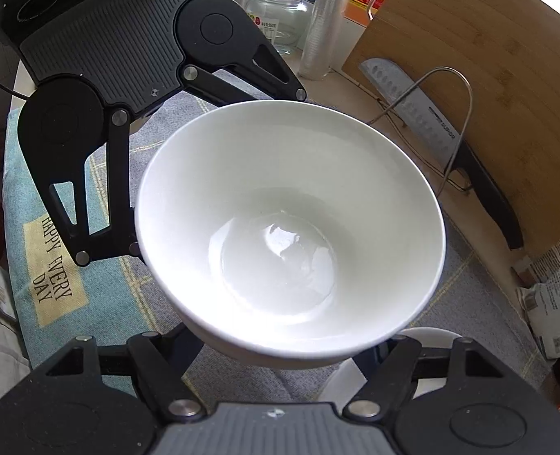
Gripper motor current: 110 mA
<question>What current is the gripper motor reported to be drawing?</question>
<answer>The gripper motor is drawing 110 mA.</answer>
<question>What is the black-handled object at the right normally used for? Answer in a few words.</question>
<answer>Cutting or chopping food</answer>
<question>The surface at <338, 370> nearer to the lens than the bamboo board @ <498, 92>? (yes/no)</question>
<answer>yes</answer>
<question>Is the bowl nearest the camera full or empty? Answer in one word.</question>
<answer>Empty</answer>
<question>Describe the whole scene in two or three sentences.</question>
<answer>A black gripper is around a white bowl above a surface covered with a grey and teal patterned cloth. Part of another white round dish shows beneath it. A knife with a black handle, a wire holder and a wooden board are at the upper right, with a glass jar near the top.</answer>
